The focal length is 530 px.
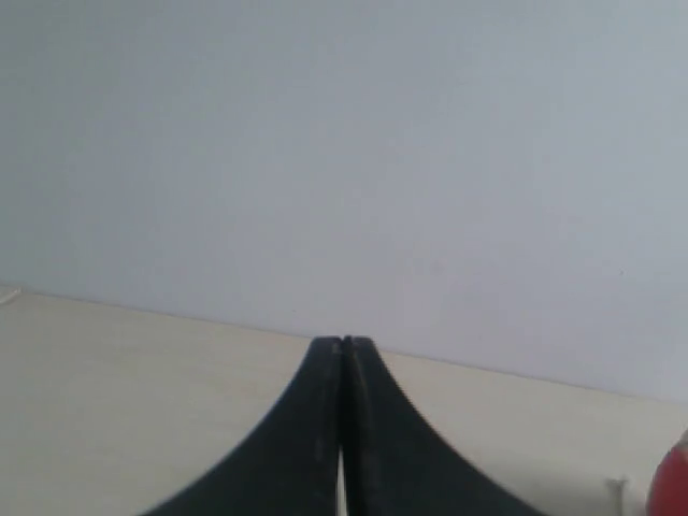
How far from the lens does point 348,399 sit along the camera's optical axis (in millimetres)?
93

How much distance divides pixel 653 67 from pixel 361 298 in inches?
16.40

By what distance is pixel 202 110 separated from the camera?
59.2 centimetres

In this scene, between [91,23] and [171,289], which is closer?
[91,23]

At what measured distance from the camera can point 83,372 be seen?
53.4 centimetres

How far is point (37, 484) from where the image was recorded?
38.9 centimetres

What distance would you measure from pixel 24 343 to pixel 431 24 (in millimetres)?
545

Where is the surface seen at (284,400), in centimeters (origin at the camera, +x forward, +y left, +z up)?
(8.7, 1.0, -2.7)

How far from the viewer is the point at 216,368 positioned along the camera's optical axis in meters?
0.588

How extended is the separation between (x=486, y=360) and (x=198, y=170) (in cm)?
44.4

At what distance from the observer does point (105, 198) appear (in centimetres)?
63.1

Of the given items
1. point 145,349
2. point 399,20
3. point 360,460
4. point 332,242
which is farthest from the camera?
point 332,242

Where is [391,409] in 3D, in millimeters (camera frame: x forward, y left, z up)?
(85, -8, -28)

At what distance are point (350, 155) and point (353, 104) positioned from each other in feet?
0.187

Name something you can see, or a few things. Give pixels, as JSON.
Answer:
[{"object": "drum", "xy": [676, 485]}]

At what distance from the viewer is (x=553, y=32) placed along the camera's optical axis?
0.559 m

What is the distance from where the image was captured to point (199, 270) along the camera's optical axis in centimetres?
66.4

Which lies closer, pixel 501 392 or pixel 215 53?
pixel 215 53
